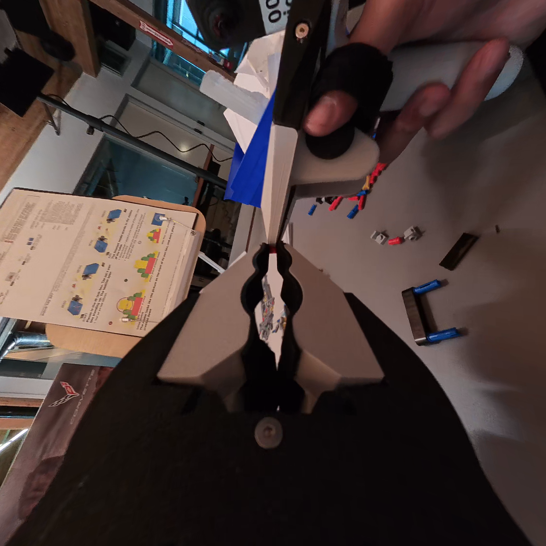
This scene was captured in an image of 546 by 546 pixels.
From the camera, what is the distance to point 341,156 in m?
0.126

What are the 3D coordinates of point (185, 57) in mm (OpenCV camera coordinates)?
(-1330, -3292, 3496)

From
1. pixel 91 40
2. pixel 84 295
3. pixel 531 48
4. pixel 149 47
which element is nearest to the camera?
pixel 531 48

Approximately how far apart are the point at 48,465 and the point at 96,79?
19.264ft

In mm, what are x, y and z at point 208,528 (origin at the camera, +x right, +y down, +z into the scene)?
(-11, 42, 38)

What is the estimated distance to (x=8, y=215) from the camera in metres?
0.510

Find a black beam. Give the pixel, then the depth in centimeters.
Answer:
(459, 251), 14.3 centimeters

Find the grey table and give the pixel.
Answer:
(498, 404)

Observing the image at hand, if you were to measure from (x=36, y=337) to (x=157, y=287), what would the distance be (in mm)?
4330

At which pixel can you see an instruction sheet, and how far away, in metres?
[97,266], 0.473 metres

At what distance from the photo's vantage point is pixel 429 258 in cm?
16.2

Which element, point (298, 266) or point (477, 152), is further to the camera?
point (477, 152)

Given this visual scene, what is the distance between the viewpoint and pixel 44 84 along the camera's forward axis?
0.597 meters

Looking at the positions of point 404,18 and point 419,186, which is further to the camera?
point 419,186

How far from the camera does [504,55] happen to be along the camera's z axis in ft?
0.352

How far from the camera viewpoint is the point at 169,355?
0.231 feet

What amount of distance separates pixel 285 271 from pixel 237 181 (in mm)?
371

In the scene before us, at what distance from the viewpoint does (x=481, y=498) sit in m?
0.044

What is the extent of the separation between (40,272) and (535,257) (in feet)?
2.282

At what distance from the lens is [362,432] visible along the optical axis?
0.050 meters
